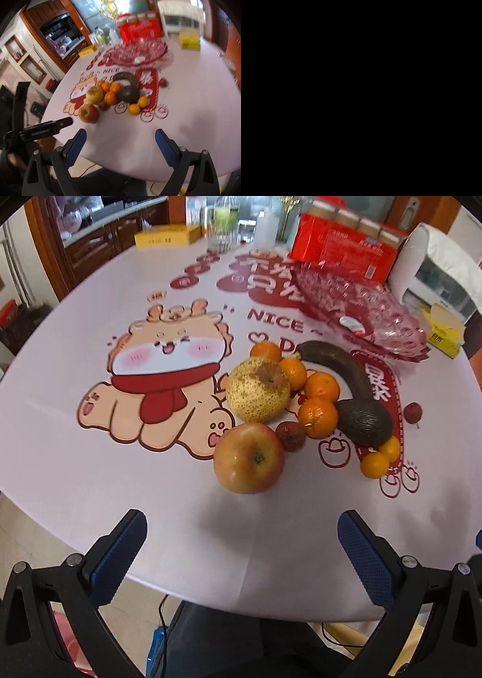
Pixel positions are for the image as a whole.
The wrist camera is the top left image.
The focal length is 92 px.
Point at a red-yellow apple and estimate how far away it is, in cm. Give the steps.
Pixel: (88, 113)
Endpoints: (88, 103), (88, 123)
Size in pixels = 123 - 103 = 20 px
Physical size: about 6.3 cm
Depth = focal length * physical size / size in pixels = 92 * 6.3 / 20 = 29.0 cm
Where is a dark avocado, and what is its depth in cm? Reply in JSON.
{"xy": [128, 94], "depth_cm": 27.6}
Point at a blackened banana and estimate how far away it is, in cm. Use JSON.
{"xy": [127, 77], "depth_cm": 35.2}
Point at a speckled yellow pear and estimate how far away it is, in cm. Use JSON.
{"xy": [94, 95], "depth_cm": 31.7}
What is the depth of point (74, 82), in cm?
54.5
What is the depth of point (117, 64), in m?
0.335
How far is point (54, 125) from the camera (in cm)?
12.6
